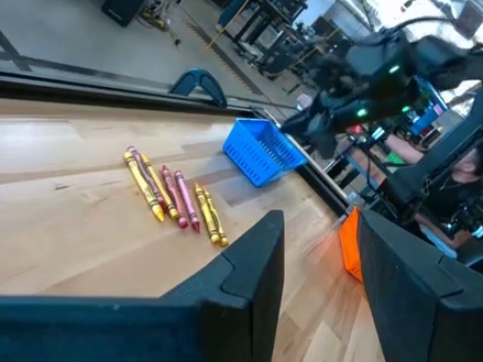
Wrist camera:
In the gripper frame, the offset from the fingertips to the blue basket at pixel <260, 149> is 6 cm left, 11 cm down and 43 cm forward.
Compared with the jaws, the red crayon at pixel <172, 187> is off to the left.
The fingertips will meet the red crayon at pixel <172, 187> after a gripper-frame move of 15 cm left, 10 cm down and 27 cm forward.
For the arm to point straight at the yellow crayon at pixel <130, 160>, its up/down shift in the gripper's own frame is 7 cm down.
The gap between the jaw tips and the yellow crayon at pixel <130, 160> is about 32 cm.
